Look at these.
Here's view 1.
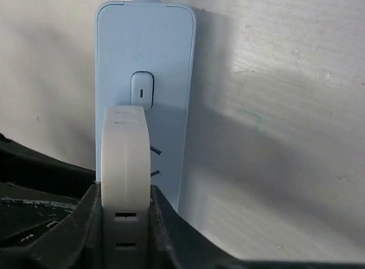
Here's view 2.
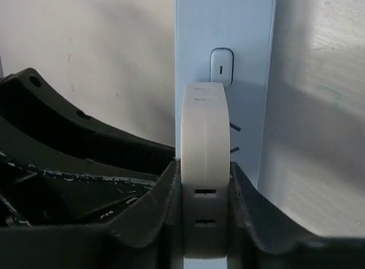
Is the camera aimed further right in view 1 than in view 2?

Yes.

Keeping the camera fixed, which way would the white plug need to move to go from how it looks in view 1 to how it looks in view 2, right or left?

Right.

